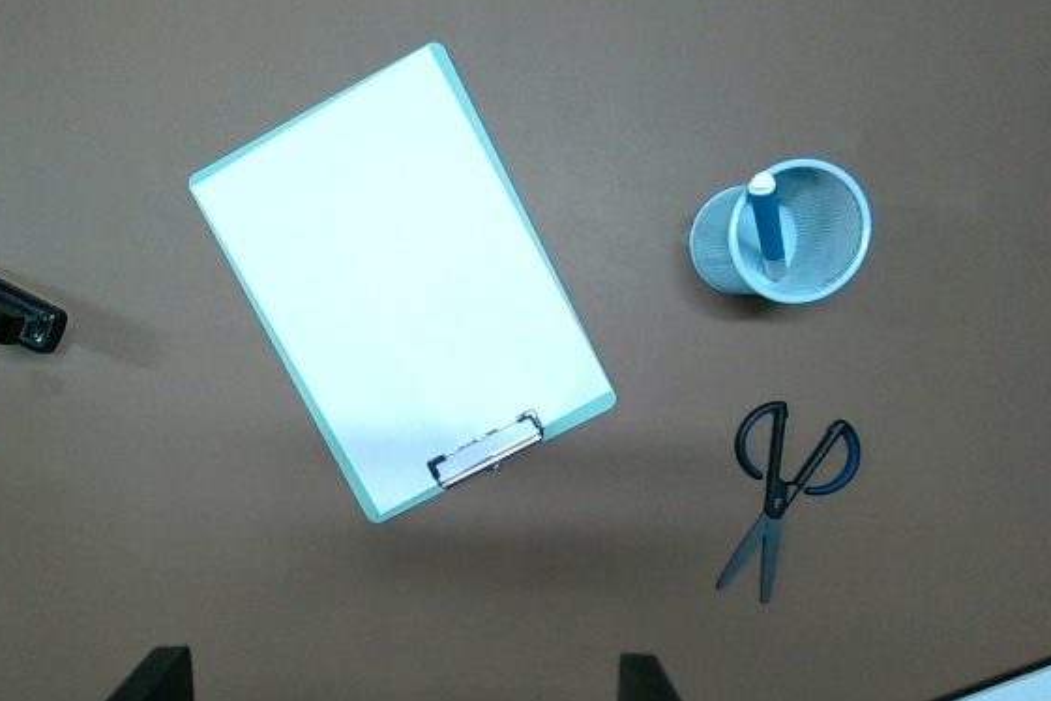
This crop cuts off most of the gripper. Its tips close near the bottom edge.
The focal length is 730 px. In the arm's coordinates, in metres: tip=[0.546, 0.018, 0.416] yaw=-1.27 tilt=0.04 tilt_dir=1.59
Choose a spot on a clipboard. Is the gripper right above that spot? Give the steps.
Clipboard: pixel (370, 223)
Going straight down, the gripper lands at: (462, 427)
Gap right in the picture ≈ -0.070 m
Gap up in the picture ≈ 0.159 m
Picture right, in the arm's axes = (cos(yaw), sin(yaw)) = (cos(-1.27), sin(-1.27)) = (0.296, -0.955)
Picture up, in the arm's axes = (-sin(yaw), cos(yaw)) = (0.955, 0.296)
Move = gap right × picture right + gap up × picture up = -0.070 × (0.296, -0.955) + 0.159 × (0.955, 0.296) = (0.131, 0.114) m
Goal = tip + move = (0.546, 0.018) + (0.131, 0.114) = (0.677, 0.132) m
Distance to move = √(0.131² + 0.114²) = 0.174 m
Lined up (within 0.02 m)? 0.174 ≥ 0.02, so no
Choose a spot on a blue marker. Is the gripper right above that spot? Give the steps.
Blue marker: pixel (761, 192)
Going straight down, the gripper lands at: (462, 427)
Gap right in the picture ≈ 0.186 m
Gap up in the picture ≈ 0.158 m
Picture right, in the arm's axes = (cos(yaw), sin(yaw)) = (cos(-1.27), sin(-1.27)) = (0.296, -0.955)
Picture up, in the arm's axes = (-sin(yaw), cos(yaw)) = (0.955, 0.296)
Move = gap right × picture right + gap up × picture up = 0.186 × (0.296, -0.955) + 0.158 × (0.955, 0.296) = (0.206, -0.131) m
Goal = tip + move = (0.546, 0.018) + (0.206, -0.131) = (0.752, -0.113) m
Distance to move = √(0.206² + (-0.131)²) = 0.244 m
Lined up (within 0.02 m)? 0.244 ≥ 0.02, so no
